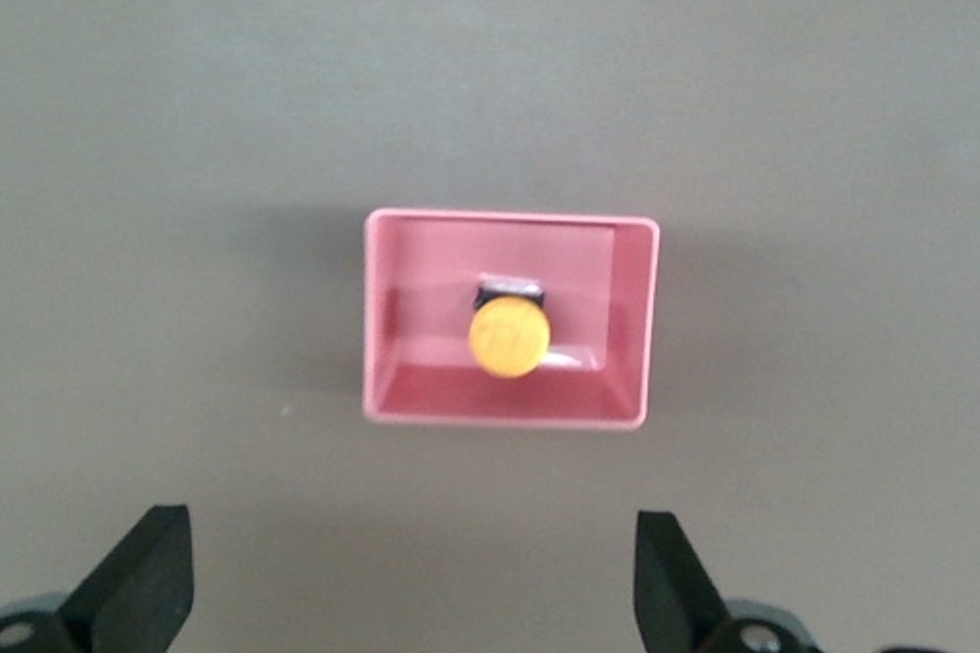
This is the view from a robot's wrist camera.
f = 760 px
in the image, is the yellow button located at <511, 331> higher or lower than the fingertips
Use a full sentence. The yellow button located at <511, 331> is higher in the image.
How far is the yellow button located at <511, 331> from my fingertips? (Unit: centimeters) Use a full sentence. The gap from the gripper tips to the yellow button located at <511, 331> is around 20.6 centimeters.
